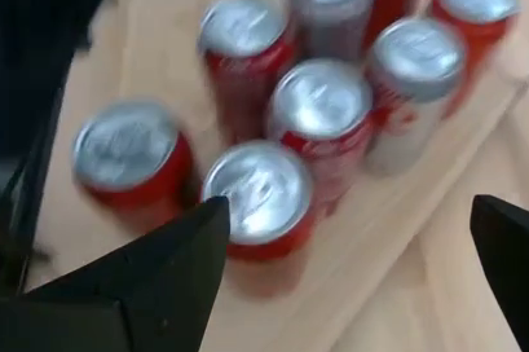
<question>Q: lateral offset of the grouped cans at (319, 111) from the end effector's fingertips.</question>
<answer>left: 0.3 inches</answer>
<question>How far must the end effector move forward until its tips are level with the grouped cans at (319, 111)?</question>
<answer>5.3 inches</answer>
